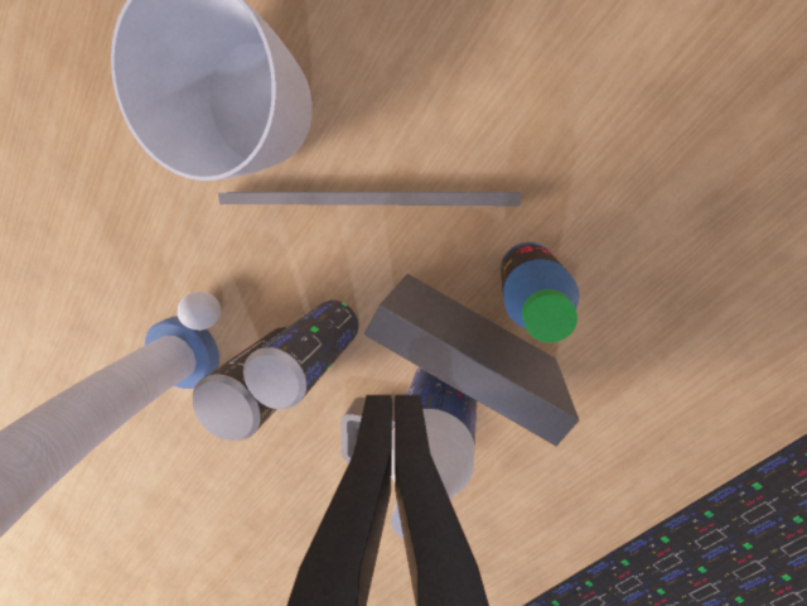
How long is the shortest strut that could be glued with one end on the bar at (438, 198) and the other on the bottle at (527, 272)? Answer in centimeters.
3.4 cm
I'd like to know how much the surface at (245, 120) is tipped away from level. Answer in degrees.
0 deg
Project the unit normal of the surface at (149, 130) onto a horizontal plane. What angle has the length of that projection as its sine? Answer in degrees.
85 deg
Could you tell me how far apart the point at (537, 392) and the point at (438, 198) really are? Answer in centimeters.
18.2 cm
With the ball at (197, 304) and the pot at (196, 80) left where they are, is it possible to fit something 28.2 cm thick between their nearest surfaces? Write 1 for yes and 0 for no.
0
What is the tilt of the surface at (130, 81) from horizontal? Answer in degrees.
86 deg
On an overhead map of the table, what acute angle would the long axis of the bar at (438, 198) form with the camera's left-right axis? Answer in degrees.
0 deg
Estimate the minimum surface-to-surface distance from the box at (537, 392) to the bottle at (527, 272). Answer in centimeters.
3.7 cm
